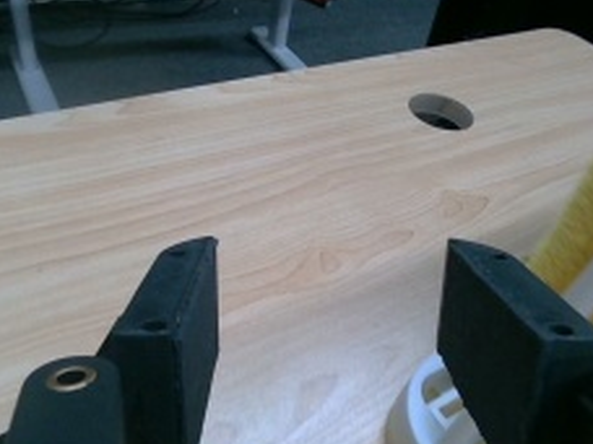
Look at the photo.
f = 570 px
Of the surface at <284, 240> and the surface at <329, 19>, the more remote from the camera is the surface at <329, 19>.
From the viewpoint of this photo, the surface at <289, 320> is 26 centimeters away.
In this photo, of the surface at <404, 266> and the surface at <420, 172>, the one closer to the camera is the surface at <404, 266>.
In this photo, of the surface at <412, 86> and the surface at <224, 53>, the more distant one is the surface at <224, 53>.
